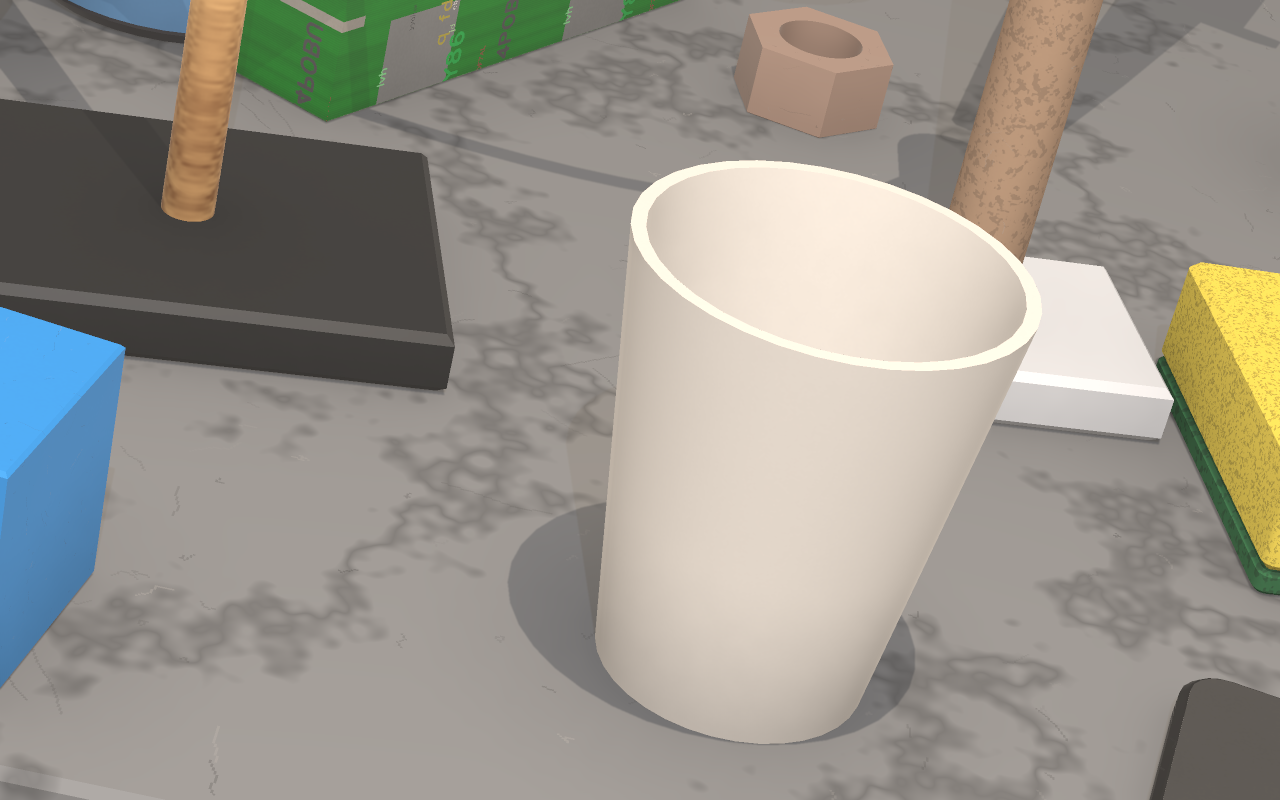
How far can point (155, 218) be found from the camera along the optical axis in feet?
2.33

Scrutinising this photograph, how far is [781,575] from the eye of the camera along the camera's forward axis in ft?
1.90

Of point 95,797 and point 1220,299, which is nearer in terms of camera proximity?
point 95,797

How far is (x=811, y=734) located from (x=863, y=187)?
0.361ft

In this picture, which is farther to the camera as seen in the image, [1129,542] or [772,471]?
[1129,542]

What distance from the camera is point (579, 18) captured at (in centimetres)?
88.2

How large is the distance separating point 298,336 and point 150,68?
0.16 metres

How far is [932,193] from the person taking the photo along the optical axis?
845 millimetres

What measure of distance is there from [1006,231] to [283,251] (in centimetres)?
17.3

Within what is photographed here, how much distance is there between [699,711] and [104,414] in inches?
5.09

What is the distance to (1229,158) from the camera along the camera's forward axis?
90.9 cm

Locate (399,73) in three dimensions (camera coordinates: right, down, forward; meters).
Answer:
(-0.064, -0.087, 0.821)

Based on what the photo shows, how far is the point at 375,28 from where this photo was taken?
2.632 feet

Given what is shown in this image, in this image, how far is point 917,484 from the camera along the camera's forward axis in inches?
22.58

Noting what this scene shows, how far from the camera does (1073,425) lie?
741 mm

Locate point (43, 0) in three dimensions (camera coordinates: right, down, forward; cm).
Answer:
(-16.2, -10.9, 83.3)

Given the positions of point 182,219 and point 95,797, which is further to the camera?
point 182,219
